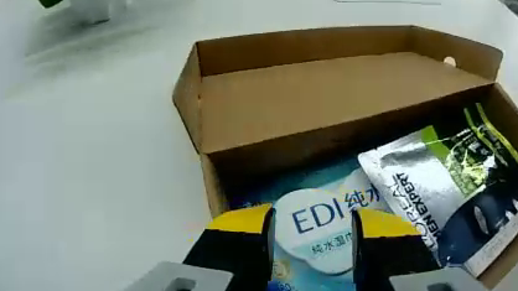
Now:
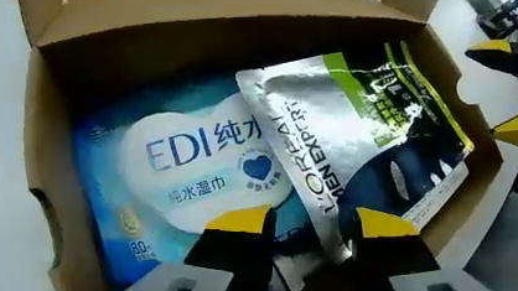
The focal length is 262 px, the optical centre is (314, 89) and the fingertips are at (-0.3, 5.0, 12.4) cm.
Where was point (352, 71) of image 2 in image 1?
[441, 140]
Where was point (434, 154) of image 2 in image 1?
[508, 195]
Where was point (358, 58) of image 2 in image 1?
[445, 127]
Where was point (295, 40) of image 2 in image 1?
[396, 119]
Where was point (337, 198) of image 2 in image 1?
[437, 238]
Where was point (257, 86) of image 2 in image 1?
[374, 163]
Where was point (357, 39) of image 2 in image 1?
[442, 108]
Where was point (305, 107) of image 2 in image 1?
[410, 174]
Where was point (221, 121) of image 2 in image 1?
[349, 192]
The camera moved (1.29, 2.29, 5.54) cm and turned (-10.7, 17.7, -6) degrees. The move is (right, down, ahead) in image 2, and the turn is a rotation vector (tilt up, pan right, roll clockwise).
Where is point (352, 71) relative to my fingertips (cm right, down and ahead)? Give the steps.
Same point in image 1: (441, 140)
Lens distortion: too large to triangulate
Estimated depth ≈ 18.4 cm
Right of the camera = (x - centre x) · depth / focal length = (352 - 314) · 18.4 / 262 = 2.7 cm
Down from the camera = (y - centre y) · depth / focal length = (71 - 89) · 18.4 / 262 = -1.3 cm
Offset = (right, down, depth) - fingertips = (2.7, -1.3, 18.4) - (-0.3, 5.0, 12.4) = (3.0, -6.3, 6.0) cm
Is that point where the fingertips would close? no
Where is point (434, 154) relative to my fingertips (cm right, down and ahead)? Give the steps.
Same point in image 1: (508, 195)
Lens distortion: too large to triangulate
Estimated depth ≈ 17.0 cm
Right of the camera ≈ 8.6 cm
Down from the camera ≈ 4.7 cm
Offset = (right, down, depth) - fingertips = (8.6, 4.7, 17.0) - (-0.3, 5.0, 12.4) = (8.9, -0.3, 4.6) cm
Is that point where the fingertips would close? no
